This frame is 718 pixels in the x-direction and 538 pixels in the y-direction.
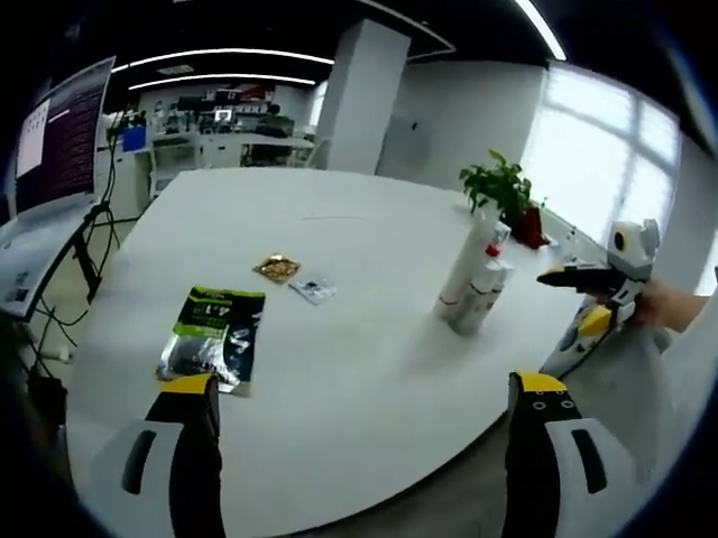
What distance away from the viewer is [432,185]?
302.3 cm

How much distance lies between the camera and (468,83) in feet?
7.147

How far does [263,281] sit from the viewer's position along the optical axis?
1.141 ft

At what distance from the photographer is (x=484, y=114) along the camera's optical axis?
7.077ft

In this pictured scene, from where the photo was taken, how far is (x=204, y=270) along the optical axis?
0.329 meters

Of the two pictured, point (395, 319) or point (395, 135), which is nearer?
point (395, 319)

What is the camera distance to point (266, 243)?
0.440 m

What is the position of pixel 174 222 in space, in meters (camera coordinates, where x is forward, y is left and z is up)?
(0.423, 0.449, 0.109)

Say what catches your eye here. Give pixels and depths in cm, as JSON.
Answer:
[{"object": "potted plant", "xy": [499, 185], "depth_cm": 87.1}]

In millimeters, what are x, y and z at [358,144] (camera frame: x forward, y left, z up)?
(2781, 77, 1612)

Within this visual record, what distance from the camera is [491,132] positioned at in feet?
7.056

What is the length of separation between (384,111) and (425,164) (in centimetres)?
94.4

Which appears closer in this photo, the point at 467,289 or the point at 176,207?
the point at 467,289

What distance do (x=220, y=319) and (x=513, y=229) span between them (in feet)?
3.933

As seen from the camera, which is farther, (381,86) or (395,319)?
(381,86)

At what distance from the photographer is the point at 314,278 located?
15.18 inches

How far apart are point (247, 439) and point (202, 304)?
0.195m

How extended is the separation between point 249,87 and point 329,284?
532.5cm
